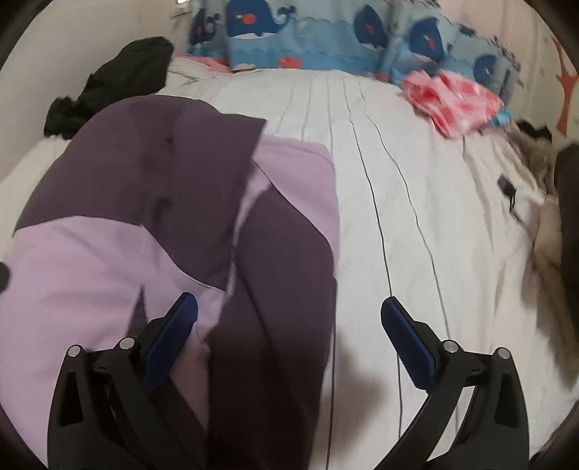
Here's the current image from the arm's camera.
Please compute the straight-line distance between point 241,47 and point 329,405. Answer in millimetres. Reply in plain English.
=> Taking depth into account, point 241,47 and point 329,405 are 1088 millimetres apart.
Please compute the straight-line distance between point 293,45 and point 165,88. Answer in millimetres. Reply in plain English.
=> Taking depth into account, point 293,45 and point 165,88 are 536 millimetres apart.
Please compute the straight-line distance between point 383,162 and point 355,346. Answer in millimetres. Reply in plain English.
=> Taking depth into account, point 383,162 and point 355,346 are 304 millimetres apart.
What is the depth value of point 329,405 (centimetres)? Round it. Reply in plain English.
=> Point 329,405 sits 14 centimetres from the camera.
